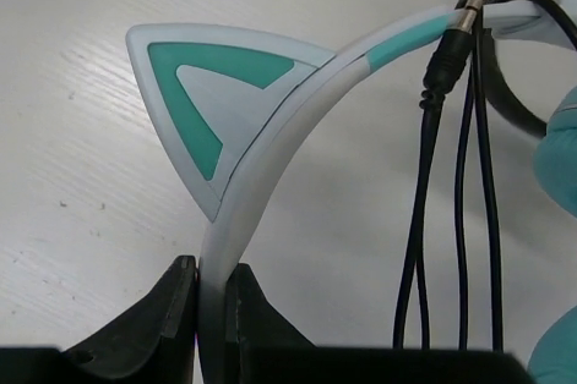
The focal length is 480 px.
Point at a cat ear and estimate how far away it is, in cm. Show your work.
Location: (212, 82)
Edge pixels: (128, 31), (261, 128)
Size in the image = √((261 − 128)² + (128 − 31)²) = 165 px
Physical size ≈ 4.0 cm
Depth = focal length × physical size ÷ size in the image = 480 × 4.0 ÷ 165 = 11.6 cm
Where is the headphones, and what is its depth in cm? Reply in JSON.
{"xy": [234, 96], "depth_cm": 12.0}
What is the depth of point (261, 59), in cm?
11.9
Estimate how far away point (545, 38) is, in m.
0.130
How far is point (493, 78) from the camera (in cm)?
28.7
